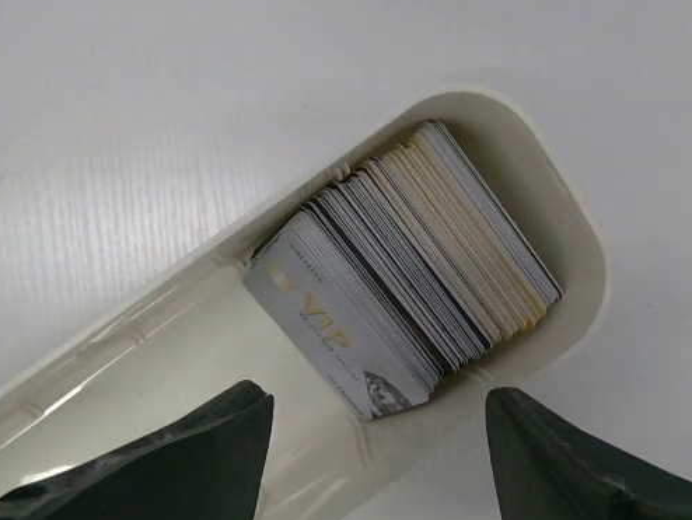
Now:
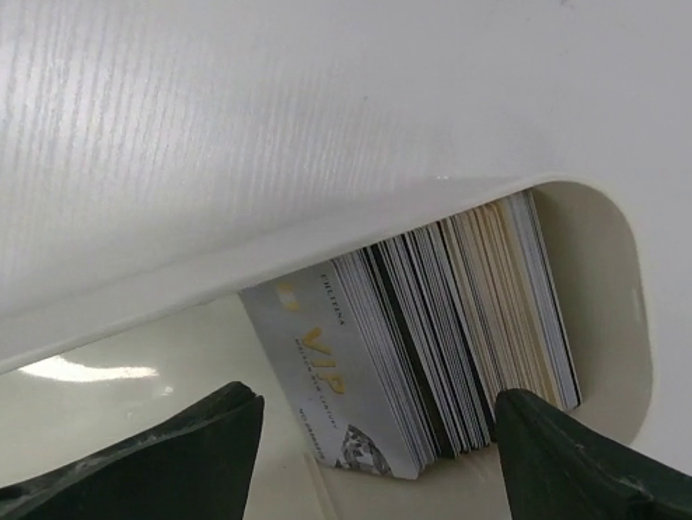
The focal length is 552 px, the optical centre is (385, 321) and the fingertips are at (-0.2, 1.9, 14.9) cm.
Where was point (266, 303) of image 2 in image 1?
[268, 288]
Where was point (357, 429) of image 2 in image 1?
[371, 373]
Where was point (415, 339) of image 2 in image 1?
[384, 278]
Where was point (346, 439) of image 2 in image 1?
[368, 387]
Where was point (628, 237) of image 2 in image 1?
[528, 128]
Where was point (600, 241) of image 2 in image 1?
[514, 145]
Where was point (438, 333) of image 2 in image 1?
[403, 267]
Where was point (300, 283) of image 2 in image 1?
[281, 260]
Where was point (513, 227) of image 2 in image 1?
[438, 160]
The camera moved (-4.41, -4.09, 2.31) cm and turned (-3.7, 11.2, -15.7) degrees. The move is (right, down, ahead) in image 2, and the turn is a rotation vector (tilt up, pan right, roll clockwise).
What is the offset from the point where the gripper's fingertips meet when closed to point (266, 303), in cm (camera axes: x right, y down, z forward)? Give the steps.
Match in image 1: (268, 288)
Lens distortion: small
Corrected for the turn = (268, 288) rotated by (3.7, -11.2, 15.7) degrees = (168, 201)
Parallax in y = 201 - 303 = -102 px
Pixels from centre = 201 - 321 = -120 px
Depth = (focal length * move down - pixels from centre * move ahead) / parallax = (552 * (-4.09) - (-120) * 2.31) / (-102) = (-2257.68 - (-277.2)) / (-102) = -1980.48 / (-102) = 19.4 cm
Right of the camera = (x - centre x) * depth / focal length = (266 - 385) * 19.4 / 552 = -4.2 cm
Down from the camera = (y - centre y) * depth / focal length = (303 - 321) * 19.4 / 552 = -0.6 cm
From the fingertips = (right, down, depth) - fingertips = (-4.2, -0.6, 19.4) - (-0.2, 1.9, 14.9) = (-4.0, -2.5, 4.5) cm
Between the fingers? no
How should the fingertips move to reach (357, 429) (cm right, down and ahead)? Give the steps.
Match in image 1: (371, 373)
Lens distortion: small
Corrected for the turn = (371, 373) rotated by (3.7, -11.2, 15.7) degrees = (254, 318)
Parallax in y = 318 - 429 = -111 px
Pixels from centre = 318 - 321 = -3 px
Depth = (focal length * move down - pixels from centre * move ahead) / parallax = (552 * (-4.09) - (-3) * 2.31) / (-111) = (-2257.68 - (-6.93)) / (-111) = -2250.75 / (-111) = 20.3 cm
Right of the camera = (x - centre x) * depth / focal length = (357 - 385) * 20.3 / 552 = -1.0 cm
Down from the camera = (y - centre y) * depth / focal length = (429 - 321) * 20.3 / 552 = 4.0 cm
From the fingertips = (right, down, depth) - fingertips = (-1.0, 4.0, 20.3) - (-0.2, 1.9, 14.9) = (-0.8, 2.1, 5.4) cm
Between the fingers? no
